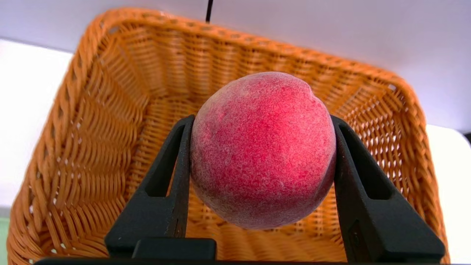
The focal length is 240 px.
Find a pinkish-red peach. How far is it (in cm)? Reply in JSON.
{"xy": [264, 133], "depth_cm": 9.1}
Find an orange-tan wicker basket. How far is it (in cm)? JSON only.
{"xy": [156, 59], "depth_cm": 21.5}
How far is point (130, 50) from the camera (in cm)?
20.1
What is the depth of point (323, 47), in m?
0.218
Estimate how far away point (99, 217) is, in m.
0.174
